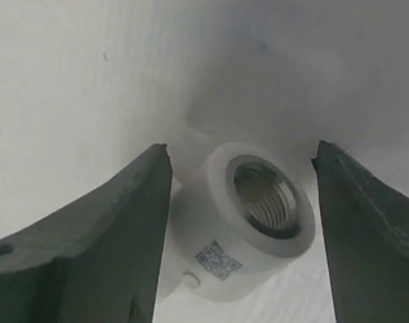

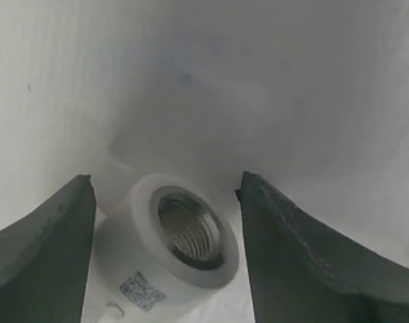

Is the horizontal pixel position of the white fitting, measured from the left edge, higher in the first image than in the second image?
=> yes
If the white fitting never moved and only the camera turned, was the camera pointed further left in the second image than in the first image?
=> no
